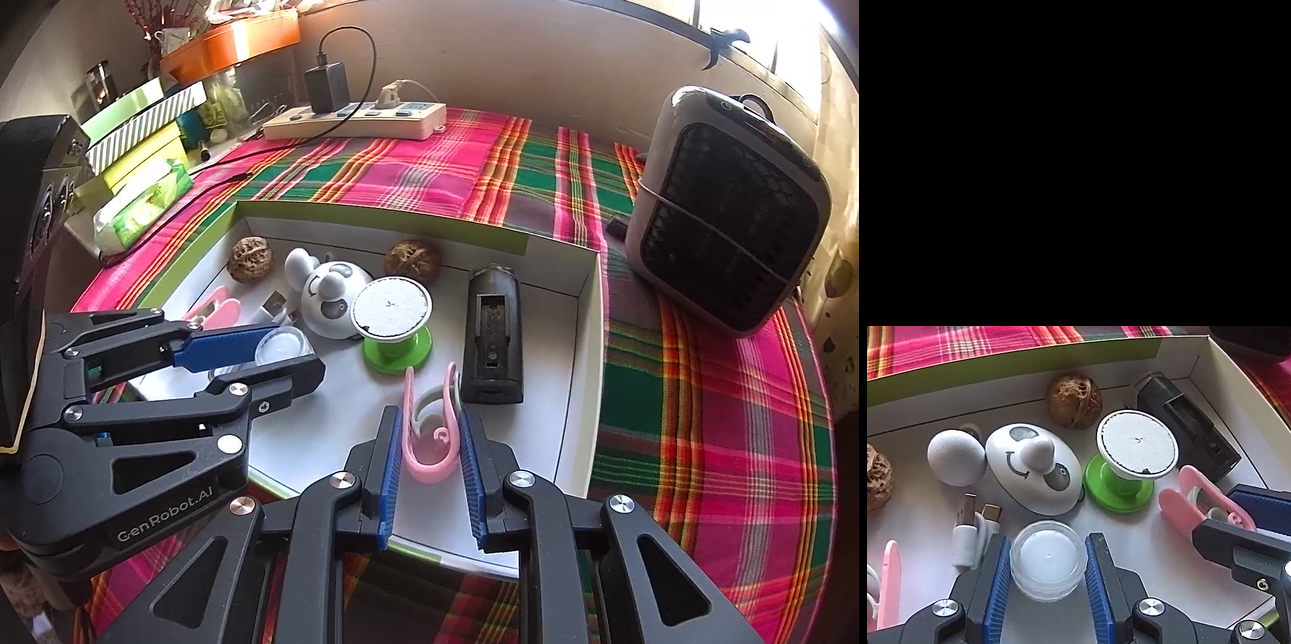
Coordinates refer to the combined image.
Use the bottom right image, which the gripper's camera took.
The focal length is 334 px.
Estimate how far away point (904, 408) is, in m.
0.149
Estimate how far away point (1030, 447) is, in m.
0.127
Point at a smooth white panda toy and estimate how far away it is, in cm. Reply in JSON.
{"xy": [1033, 467], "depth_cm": 12.8}
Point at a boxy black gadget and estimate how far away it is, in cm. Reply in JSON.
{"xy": [1187, 421], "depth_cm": 15.1}
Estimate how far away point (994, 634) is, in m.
0.078
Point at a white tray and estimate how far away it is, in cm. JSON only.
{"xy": [1220, 372], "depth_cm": 17.5}
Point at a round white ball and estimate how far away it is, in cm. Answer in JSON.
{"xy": [955, 456], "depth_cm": 12.9}
